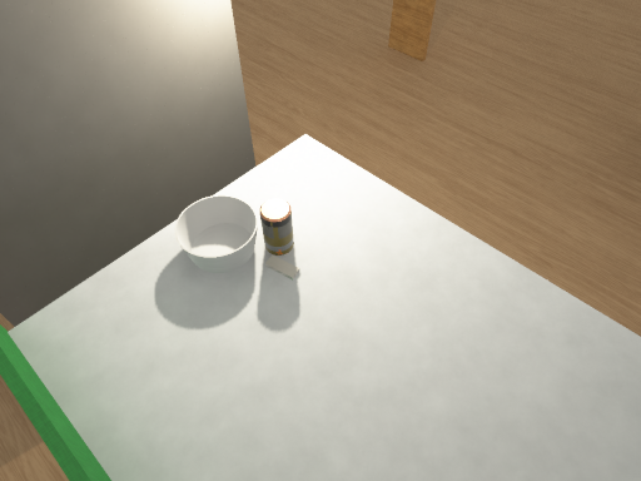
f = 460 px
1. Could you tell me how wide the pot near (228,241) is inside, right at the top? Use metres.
roughly 0.169 m
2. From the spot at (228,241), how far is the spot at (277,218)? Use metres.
roughly 0.176 m
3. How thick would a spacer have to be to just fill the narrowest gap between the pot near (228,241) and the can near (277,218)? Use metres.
roughly 0.008 m
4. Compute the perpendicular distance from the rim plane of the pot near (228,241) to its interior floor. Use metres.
roughly 0.076 m
